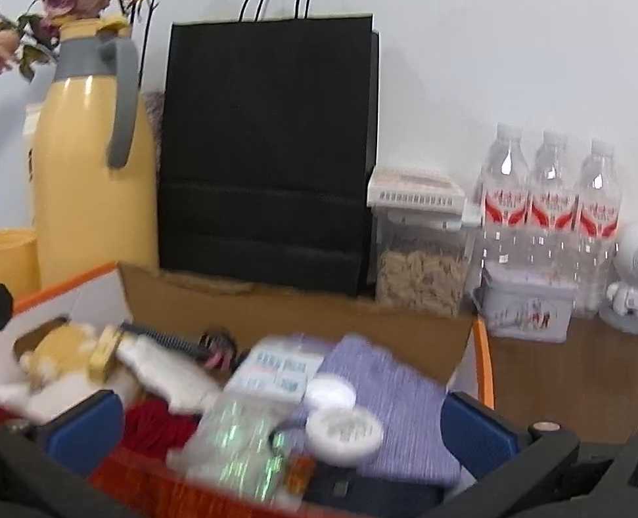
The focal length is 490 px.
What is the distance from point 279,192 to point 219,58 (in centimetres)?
17.7

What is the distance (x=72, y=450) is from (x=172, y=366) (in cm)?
22.4

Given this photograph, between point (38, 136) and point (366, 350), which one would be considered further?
point (38, 136)

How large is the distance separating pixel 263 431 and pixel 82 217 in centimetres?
31.7

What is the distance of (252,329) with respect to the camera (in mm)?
410

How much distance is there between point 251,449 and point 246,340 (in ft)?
0.628

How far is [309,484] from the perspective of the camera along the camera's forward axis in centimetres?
22.0

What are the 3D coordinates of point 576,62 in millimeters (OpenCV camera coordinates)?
(339, -258, 537)

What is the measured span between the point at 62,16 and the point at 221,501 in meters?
0.524

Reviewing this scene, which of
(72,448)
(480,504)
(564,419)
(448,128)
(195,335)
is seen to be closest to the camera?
(480,504)

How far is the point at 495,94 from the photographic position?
22.62 inches

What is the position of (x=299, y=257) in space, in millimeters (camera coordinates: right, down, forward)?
(-22, -1, 556)

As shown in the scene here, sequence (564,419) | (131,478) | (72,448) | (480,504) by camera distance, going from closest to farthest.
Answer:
(480,504), (72,448), (131,478), (564,419)

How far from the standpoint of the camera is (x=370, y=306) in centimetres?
37.7

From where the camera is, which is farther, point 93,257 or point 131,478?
point 93,257

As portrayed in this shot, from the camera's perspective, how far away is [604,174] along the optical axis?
20.86 inches

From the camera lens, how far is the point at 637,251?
517mm

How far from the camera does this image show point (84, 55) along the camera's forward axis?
0.424 m

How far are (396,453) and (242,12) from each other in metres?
0.595

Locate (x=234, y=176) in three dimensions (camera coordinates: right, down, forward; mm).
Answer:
(-98, -96, 559)

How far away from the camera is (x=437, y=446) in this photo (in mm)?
250

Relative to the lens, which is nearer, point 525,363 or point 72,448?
point 72,448

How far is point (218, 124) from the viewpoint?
1.806ft
